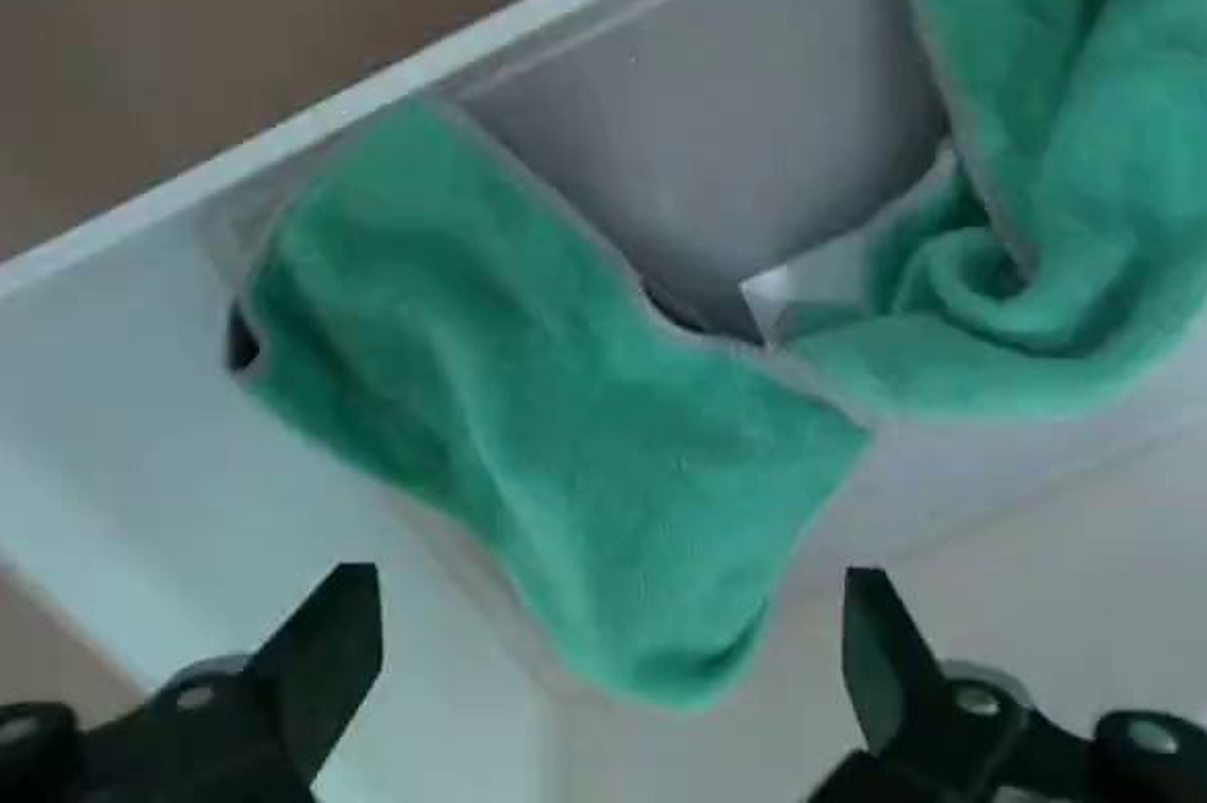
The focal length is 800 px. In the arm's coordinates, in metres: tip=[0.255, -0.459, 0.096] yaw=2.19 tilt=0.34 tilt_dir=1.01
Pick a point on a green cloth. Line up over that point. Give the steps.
Green cloth: at (452, 330)
Going straight down, the gripper lands at: (597, 396)
Gap right in the image ≈ -0.036 m
Gap up in the image ≈ 0.022 m
Image right, in the arm's axes = (cos(yaw), sin(yaw)) = (cos(2.19), sin(2.19)) = (-0.580, 0.814)
Image up, in the arm's axes = (-sin(yaw), cos(yaw)) = (-0.814, -0.580)
Move = gap right × image right + gap up × image up = -0.036 × (-0.580, 0.814) + 0.022 × (-0.814, -0.580) = (0.003, -0.042) m
New position = tip + move = (0.255, -0.459) + (0.003, -0.042) = (0.258, -0.501) m
Distance to move = √(0.003² + (-0.042)²) = 0.042 m
Lined up to begin with (within 0.02 m)? 0.042 ≥ 0.02, so no
